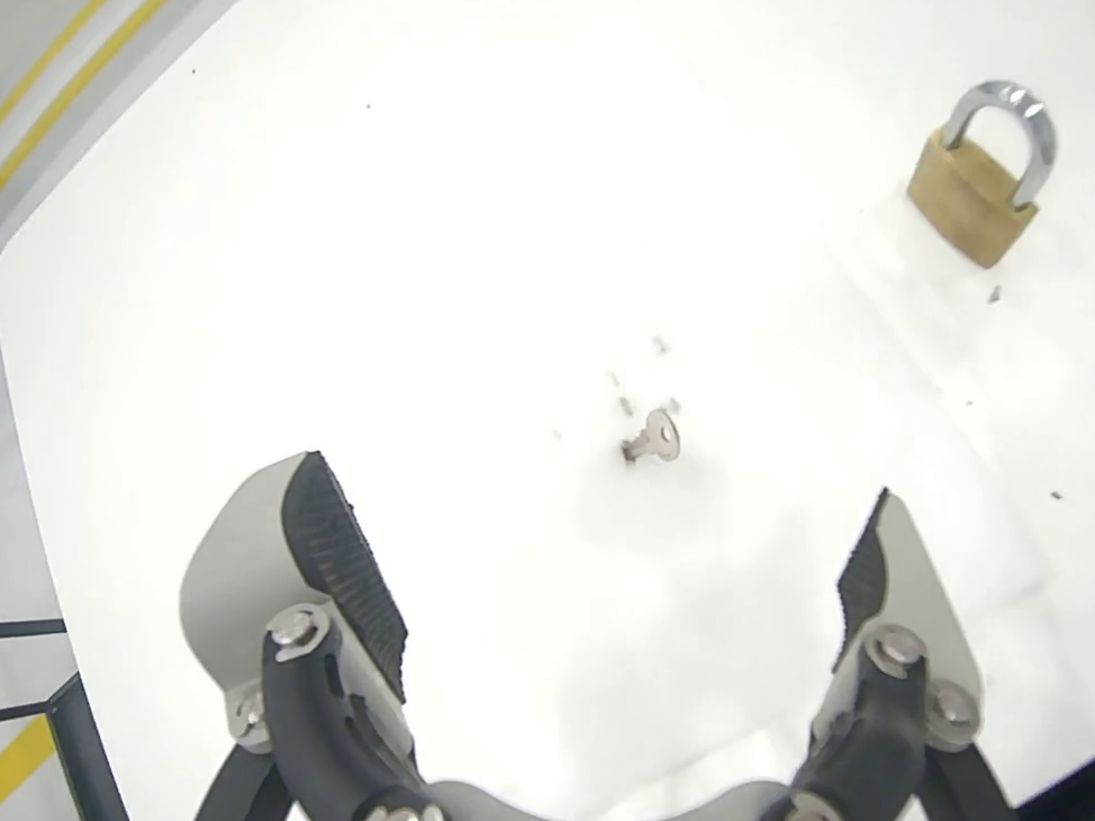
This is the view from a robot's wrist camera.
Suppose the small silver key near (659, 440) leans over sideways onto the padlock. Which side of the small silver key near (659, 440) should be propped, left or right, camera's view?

right

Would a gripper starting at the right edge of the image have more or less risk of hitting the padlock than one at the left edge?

more

